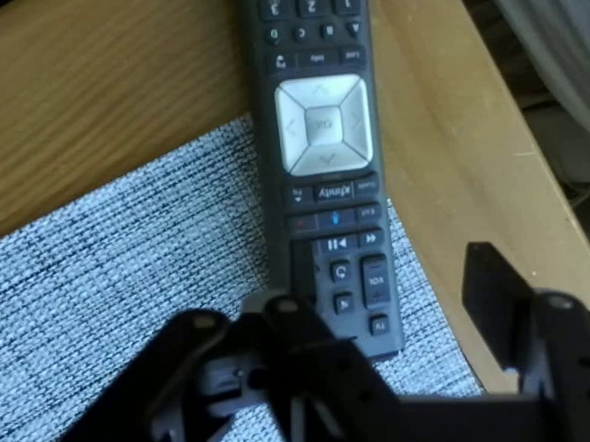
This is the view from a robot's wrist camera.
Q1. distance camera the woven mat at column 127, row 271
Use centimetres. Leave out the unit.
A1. 21.0

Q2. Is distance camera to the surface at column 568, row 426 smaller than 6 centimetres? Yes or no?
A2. no

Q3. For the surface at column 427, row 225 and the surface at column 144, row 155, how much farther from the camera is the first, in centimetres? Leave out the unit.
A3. 3.4

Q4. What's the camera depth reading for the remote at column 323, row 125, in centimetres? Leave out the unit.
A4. 19.5

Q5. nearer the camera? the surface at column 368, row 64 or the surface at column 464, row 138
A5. surface at column 368, row 64

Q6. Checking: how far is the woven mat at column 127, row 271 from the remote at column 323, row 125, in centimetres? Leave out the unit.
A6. 9.3

